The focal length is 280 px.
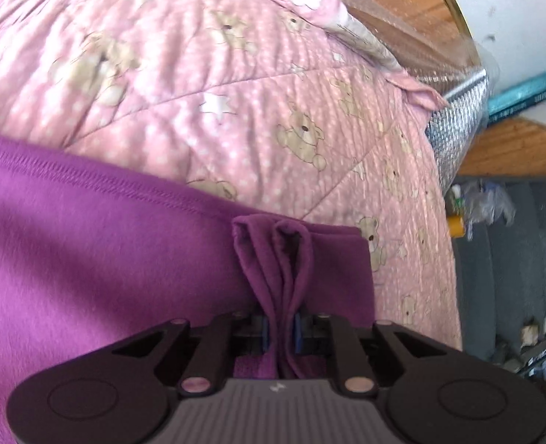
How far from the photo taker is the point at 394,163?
1.157 ft

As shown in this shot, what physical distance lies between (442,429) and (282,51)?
0.969ft

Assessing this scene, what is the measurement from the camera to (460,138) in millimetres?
531

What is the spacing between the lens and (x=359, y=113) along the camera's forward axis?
0.318 m

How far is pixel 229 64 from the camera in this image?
18.6 cm

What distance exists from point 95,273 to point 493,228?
5.791ft

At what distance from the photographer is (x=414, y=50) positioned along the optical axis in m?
0.418

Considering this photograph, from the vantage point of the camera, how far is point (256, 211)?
0.504ft

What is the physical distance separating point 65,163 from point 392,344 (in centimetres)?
14.1

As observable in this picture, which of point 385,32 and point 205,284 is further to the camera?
point 385,32

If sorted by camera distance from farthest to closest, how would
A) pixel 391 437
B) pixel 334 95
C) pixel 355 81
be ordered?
pixel 355 81 → pixel 334 95 → pixel 391 437

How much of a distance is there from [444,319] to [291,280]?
40.7 centimetres

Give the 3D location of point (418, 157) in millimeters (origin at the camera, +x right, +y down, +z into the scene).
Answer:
(262, -121, 443)

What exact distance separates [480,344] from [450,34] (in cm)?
151.4

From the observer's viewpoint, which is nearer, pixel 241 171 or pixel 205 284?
pixel 205 284

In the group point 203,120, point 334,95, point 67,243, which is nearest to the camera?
point 67,243

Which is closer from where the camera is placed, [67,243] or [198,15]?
[67,243]

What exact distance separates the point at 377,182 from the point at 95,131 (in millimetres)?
276

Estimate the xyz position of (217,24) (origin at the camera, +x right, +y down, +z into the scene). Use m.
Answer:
(-0.048, -0.170, 0.188)

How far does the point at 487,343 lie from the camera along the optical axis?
1078mm

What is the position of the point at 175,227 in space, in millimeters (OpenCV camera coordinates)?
(-44, 2, 120)

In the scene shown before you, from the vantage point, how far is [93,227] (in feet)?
0.318

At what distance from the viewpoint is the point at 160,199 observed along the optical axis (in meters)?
0.117
